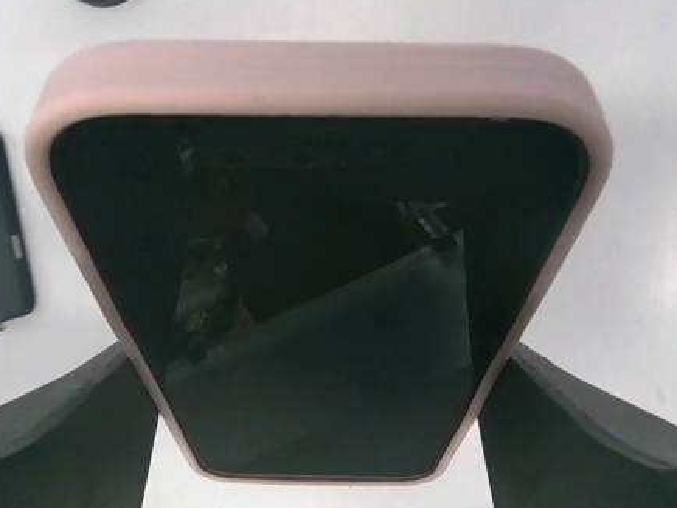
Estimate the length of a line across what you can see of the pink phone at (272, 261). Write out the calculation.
Real size ~ 7.3 cm
Endpoints: (76, 259), (559, 265)
Size in pixels = sqrt((559 - 76)**2 + (265 - 259)**2) = 483 px
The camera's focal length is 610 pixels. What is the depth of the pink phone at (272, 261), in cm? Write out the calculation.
Depth = focal length * real size / size in pixels = 610 * 7.3 / 483 = 9.2 cm
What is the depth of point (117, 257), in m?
0.091
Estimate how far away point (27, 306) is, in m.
0.466
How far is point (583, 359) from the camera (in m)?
0.294
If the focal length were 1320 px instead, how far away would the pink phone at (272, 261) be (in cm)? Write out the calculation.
Depth = focal length * real size / size in pixels = 1320 * 7.3 / 483 = 20.0 cm
